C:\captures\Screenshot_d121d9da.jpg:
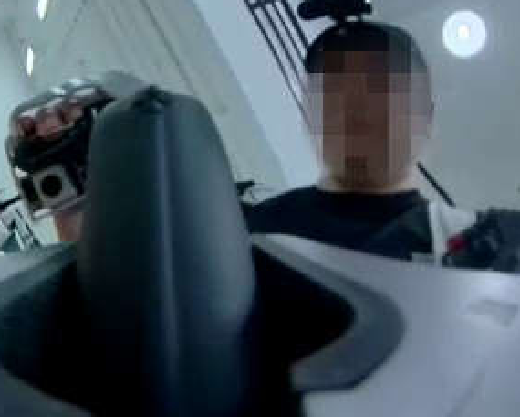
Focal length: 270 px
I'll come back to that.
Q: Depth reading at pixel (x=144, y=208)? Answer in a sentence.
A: The distance from the camera to pixel (x=144, y=208) is 3.4 inches.
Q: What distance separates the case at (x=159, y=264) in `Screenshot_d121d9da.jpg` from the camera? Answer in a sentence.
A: The camera's distance to the case at (x=159, y=264) in `Screenshot_d121d9da.jpg` comes out to 3.3 inches.
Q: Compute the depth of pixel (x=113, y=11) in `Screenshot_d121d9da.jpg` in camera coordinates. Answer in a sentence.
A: The camera's distance to pixel (x=113, y=11) in `Screenshot_d121d9da.jpg` comes out to 67.7 inches.
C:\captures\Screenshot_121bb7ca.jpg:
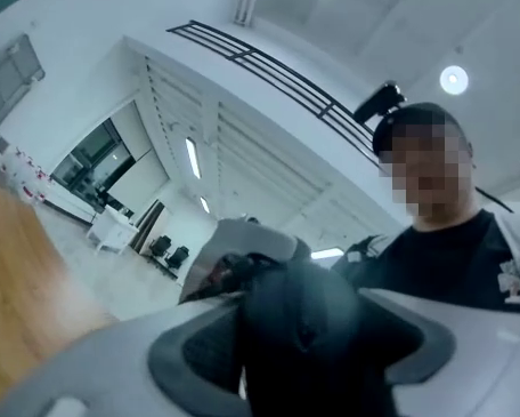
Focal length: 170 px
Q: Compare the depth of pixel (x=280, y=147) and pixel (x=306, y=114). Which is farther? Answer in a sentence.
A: Between pixel (x=280, y=147) and pixel (x=306, y=114), the more distant from the lens is pixel (x=280, y=147).
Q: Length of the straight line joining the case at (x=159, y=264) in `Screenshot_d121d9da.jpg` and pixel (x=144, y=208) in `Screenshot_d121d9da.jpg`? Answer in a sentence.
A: Going straight from the case at (x=159, y=264) in `Screenshot_d121d9da.jpg` to pixel (x=144, y=208) in `Screenshot_d121d9da.jpg` covers 0.7 inches.
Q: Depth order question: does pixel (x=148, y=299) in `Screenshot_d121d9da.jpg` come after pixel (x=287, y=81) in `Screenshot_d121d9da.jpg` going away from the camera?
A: No.
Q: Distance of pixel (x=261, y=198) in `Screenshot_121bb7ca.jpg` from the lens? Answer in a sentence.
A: The image puts pixel (x=261, y=198) in `Screenshot_121bb7ca.jpg` at a depth of 120.0 inches.
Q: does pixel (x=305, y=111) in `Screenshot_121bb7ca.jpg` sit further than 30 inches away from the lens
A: Yes.
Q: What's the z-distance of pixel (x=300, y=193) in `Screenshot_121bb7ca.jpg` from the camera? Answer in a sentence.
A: The camera's distance to pixel (x=300, y=193) in `Screenshot_121bb7ca.jpg` comes out to 90.1 inches.
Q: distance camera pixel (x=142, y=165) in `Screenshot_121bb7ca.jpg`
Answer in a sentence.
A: Pixel (x=142, y=165) in `Screenshot_121bb7ca.jpg` lies at roughly 151.2 inches from the camera.
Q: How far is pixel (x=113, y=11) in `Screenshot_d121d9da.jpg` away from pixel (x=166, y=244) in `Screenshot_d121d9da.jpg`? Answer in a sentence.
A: The straight-line distance between pixel (x=113, y=11) in `Screenshot_d121d9da.jpg` and pixel (x=166, y=244) in `Screenshot_d121d9da.jpg` is 102.7 inches.
